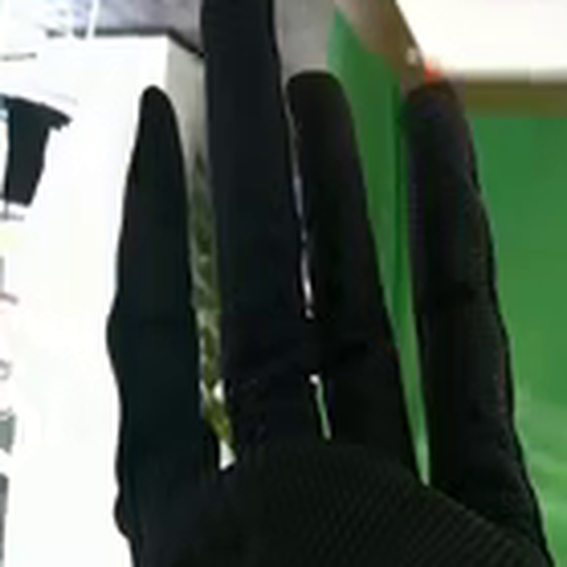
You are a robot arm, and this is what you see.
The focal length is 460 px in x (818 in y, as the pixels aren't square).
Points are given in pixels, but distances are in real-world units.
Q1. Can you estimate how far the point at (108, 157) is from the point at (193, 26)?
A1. About 0.71 m

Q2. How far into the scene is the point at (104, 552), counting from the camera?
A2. About 2.49 m

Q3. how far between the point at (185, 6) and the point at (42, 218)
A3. About 1.23 m

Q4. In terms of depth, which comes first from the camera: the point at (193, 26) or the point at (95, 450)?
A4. The point at (193, 26)

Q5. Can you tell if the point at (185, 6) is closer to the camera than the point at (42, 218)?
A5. Yes

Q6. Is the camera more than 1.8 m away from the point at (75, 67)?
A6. Yes

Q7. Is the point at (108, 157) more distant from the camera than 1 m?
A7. Yes

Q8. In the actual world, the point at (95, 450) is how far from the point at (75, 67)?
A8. About 1.16 m

